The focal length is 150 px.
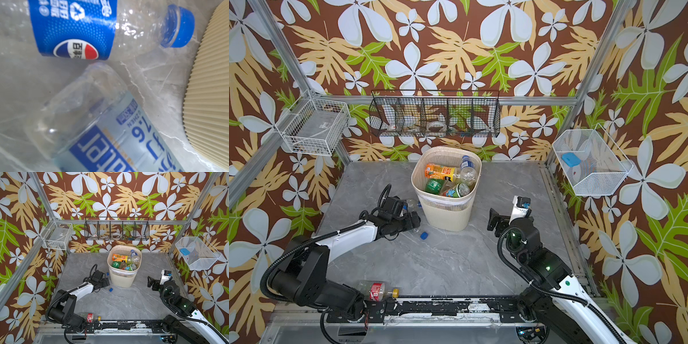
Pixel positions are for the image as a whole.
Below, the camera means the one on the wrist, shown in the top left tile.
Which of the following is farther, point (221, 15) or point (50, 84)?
point (221, 15)

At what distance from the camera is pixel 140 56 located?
145 millimetres

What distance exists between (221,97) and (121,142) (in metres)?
0.089

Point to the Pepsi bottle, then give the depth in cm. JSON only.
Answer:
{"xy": [73, 14], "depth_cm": 8.3}

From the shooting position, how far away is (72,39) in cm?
8.9

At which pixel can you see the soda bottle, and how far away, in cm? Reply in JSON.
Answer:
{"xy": [123, 165], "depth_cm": 7.4}

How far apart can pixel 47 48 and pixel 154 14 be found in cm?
7.0

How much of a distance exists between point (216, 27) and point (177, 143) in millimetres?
122

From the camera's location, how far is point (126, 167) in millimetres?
74

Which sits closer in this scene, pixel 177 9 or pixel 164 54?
pixel 177 9

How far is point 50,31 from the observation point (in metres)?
0.084

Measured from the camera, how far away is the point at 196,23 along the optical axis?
16.3 cm

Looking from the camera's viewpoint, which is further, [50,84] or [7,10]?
[50,84]

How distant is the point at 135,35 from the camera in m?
0.096

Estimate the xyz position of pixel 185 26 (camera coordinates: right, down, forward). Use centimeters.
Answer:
(5.8, -4.4, 11.5)

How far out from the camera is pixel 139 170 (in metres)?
0.075

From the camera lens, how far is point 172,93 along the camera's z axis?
0.488 ft

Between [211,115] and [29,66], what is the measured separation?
150mm

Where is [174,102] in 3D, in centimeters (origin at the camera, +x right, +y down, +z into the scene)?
(6.5, 1.6, 14.8)
